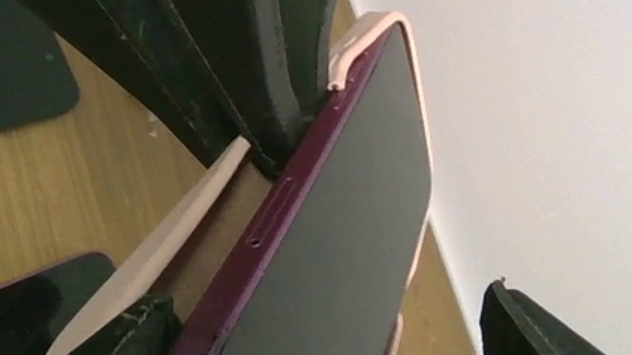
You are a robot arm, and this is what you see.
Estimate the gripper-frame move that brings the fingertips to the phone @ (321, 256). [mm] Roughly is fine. Left: 2 millimeters, up: 2 millimeters, forward: 14 millimeters
